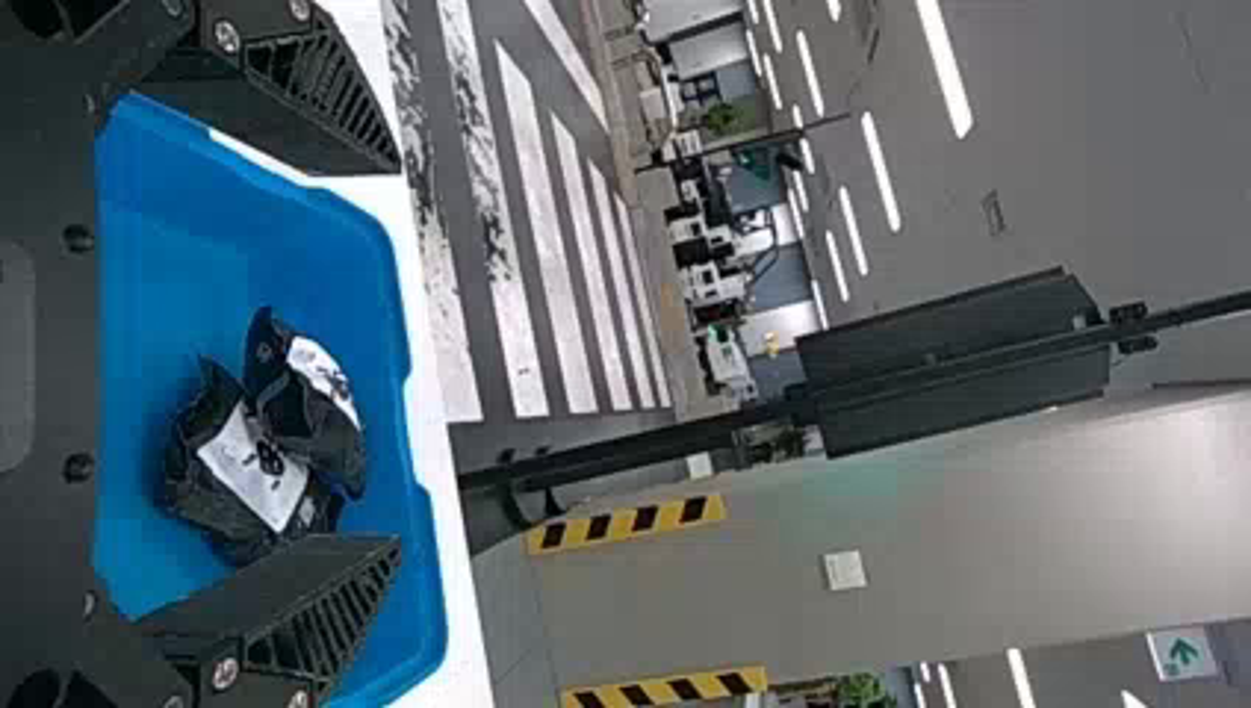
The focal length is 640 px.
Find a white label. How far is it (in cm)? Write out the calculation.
Position in the image: (258, 473)
Edge pixels: (222, 433), (295, 506)
Span in pixels = sqrt((295 - 222)**2 + (506 - 433)**2) = 103 px
Real span ~ 6.1 cm
Depth = focal length * real span / span in pixels = 640 * 6.1 / 103 = 37.9 cm
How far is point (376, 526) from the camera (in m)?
0.44
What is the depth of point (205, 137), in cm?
34.5
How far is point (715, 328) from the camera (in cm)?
809.6
